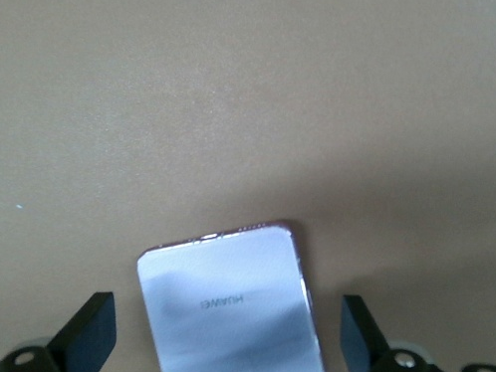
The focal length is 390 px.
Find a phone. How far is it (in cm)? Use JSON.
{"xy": [227, 296], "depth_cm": 17.8}
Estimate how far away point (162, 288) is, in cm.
18.1
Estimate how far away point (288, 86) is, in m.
0.19
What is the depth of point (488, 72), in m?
0.18
